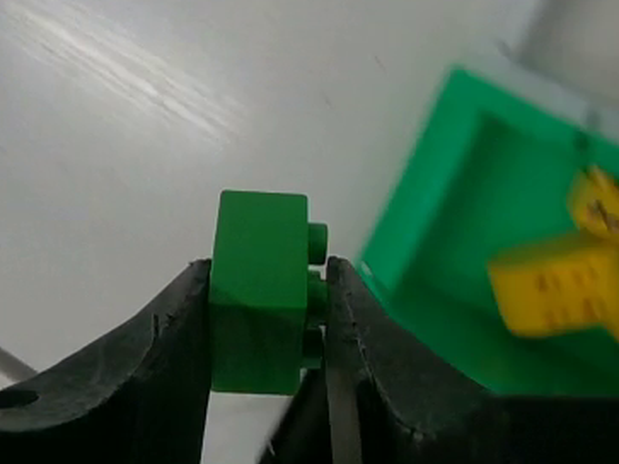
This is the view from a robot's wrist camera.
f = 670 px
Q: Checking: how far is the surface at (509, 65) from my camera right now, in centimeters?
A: 26.9 cm
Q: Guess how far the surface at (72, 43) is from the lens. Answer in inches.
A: 14.3 in
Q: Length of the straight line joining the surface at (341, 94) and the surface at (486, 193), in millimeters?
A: 88 mm
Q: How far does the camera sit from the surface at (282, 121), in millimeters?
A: 351 mm
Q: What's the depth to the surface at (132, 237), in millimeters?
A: 390 mm
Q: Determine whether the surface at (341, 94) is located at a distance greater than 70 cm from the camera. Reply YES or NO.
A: NO
